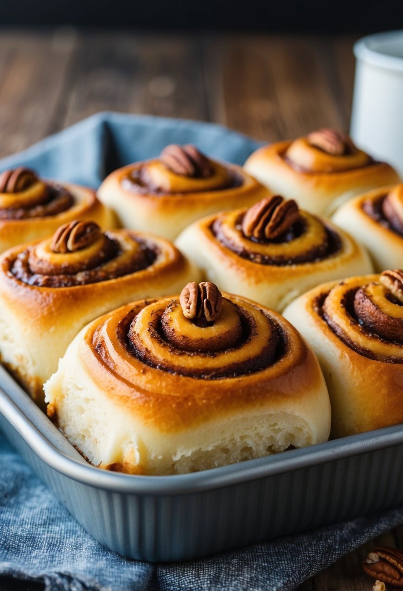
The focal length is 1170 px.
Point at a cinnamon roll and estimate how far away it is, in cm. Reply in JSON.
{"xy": [188, 384], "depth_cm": 38.4}
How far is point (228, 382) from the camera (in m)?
0.386
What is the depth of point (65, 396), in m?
0.409
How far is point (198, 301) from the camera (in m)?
0.403
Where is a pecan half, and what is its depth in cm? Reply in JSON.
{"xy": [270, 218], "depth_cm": 47.3}
